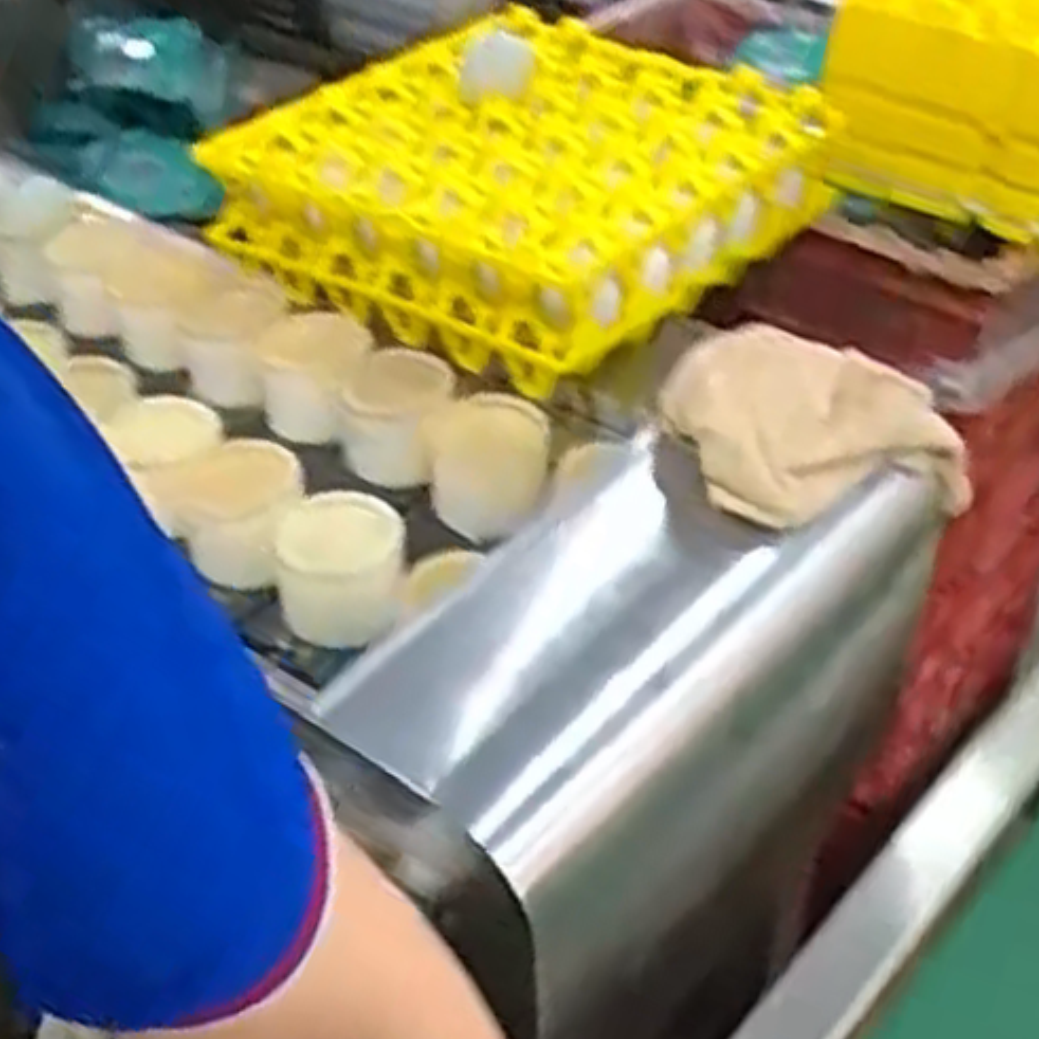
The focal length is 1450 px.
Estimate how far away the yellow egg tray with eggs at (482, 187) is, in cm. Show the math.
Endpoints: (309, 301), (789, 84)
Real size ~ 33.2 cm
Size in pixels = sqrt((789 - 309)**2 + (301 - 84)**2) = 527 px
Distance from the camera = focal length * real size / size in pixels = 1450 * 33.2 / 527 = 91.3 cm
